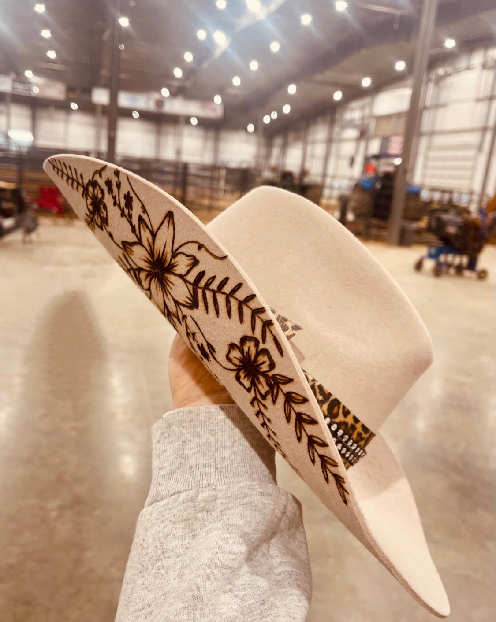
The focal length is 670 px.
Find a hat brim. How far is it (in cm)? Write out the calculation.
Location: (249, 356)
Edges: (65, 154), (448, 611)
Apparent size = sqrt((448 - 65)^2 + (611 - 154)^2) = 596 px
True size: about 33.2 cm
Distance = focal length * true size / apparent size = 670 * 33.2 / 596 = 37.3 cm
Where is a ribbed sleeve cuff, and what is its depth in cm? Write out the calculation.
Location: (206, 451)
Edges: (153, 457), (269, 445)
Apparent size = sqrt((269 - 153)^2 + (457 - 445)^2) = 117 px
True size: about 7.4 cm
Distance = focal length * true size / apparent size = 670 * 7.4 / 117 = 42.4 cm
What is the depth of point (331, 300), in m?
0.50
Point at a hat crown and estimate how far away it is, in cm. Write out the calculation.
Location: (330, 299)
Edges: (246, 194), (404, 392)
Apparent size = sqrt((404 - 246)^2 + (392 - 194)^2) = 253 px
True size: about 19.0 cm
Distance = focal length * true size / apparent size = 670 * 19.0 / 253 = 50.3 cm
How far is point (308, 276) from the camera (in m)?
0.50
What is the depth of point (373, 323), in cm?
49.1
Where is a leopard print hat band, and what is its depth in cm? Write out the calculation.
Location: (334, 410)
Edges: (270, 307), (360, 457)
Apparent size = sqrt((360 - 270)^2 + (457 - 307)^2) = 175 px
True size: about 11.6 cm
Distance = focal length * true size / apparent size = 670 * 11.6 / 175 = 44.4 cm
